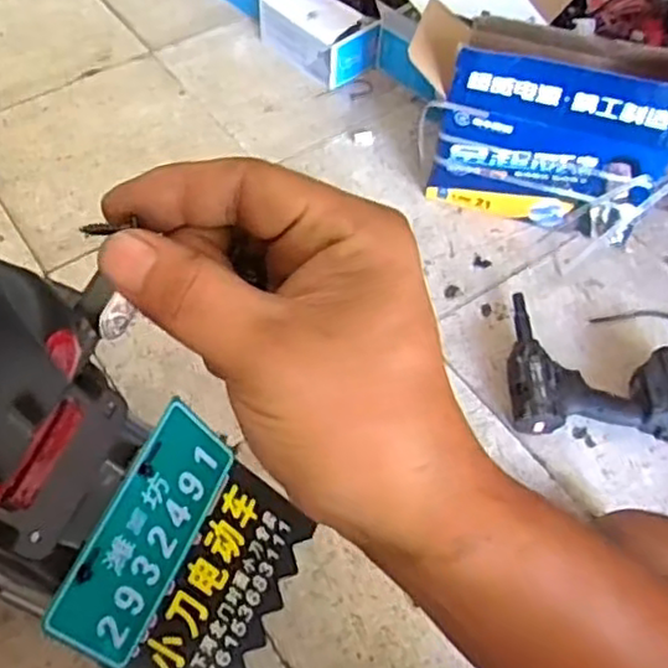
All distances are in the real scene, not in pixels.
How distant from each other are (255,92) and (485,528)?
131.2 cm

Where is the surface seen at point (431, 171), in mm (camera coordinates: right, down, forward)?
(154, -268, 1248)

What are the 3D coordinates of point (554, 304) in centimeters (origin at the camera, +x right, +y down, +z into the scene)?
(31.8, -5.1, 116.9)

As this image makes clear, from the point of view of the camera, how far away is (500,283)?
46.82 inches

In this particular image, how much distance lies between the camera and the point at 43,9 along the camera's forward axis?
5.036 ft

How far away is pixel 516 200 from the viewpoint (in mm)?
1222

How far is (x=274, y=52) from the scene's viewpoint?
1.45 m

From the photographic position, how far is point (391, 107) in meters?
1.40

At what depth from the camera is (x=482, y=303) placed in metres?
1.17

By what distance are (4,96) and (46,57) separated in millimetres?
136

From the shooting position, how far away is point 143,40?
4.845 feet

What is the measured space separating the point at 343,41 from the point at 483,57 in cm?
41.2

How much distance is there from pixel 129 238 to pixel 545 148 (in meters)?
1.02

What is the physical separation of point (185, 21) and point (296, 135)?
1.216ft

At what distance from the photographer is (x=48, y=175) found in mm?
1276

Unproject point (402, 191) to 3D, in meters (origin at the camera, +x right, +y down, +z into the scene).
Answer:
(0.109, -0.243, 1.285)

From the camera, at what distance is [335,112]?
1.40m

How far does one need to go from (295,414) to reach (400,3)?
1.29 metres
